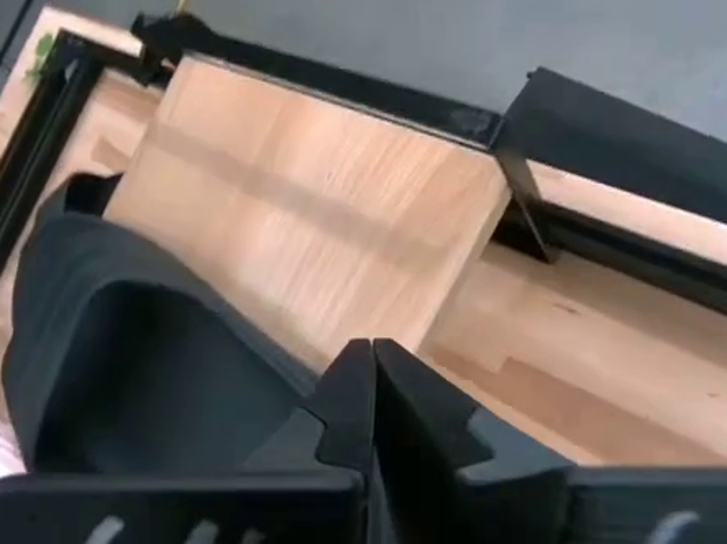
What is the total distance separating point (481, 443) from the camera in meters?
0.07

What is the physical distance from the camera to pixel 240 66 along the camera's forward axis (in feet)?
0.84

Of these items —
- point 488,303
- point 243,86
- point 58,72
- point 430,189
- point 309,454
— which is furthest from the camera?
point 58,72

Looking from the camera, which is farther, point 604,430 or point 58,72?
point 58,72

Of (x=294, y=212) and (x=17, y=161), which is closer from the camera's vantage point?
(x=294, y=212)

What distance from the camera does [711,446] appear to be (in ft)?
0.91

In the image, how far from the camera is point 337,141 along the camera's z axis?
0.23 m

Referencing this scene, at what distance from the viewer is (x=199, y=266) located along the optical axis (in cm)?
24.5

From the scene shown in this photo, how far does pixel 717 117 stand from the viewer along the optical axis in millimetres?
1094

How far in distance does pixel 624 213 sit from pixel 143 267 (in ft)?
0.86

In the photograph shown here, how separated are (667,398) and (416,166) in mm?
192

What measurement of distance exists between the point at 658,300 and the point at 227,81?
25.8 centimetres

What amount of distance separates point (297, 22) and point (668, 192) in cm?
151.8

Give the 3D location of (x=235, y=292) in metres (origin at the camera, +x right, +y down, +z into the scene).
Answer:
(-0.057, 0.009, 0.233)

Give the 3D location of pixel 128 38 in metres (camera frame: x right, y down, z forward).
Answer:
(-0.245, -0.245, 0.534)

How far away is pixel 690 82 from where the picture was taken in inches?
44.44

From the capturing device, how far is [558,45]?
1.26m

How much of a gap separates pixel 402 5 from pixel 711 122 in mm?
810

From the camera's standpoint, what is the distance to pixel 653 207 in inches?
12.19

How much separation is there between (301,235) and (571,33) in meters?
1.26

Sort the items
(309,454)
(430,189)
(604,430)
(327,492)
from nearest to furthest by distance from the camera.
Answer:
(327,492) < (309,454) < (430,189) < (604,430)

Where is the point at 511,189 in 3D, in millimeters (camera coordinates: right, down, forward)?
(54, -31, 200)

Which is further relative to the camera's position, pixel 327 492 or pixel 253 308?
pixel 253 308
